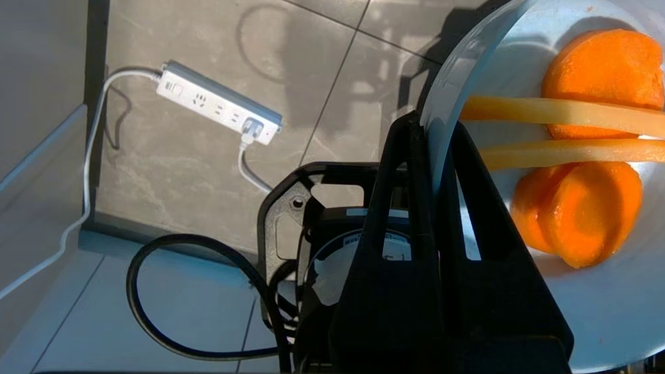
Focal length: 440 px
Input: Measure longest side of the white power strip at <185, 87>. Answer in millimeters. Return JSON.
Output: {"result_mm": 209}
Input: Before the grasp: does the white power strip at <185, 87> fit within a 34 millimetres grip aperture? Return JSON.
Output: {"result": false}
Input: Could you estimate how far the white power strip at <185, 87> is from the camera? Answer in millimeters. Return JSON.
Output: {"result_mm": 734}
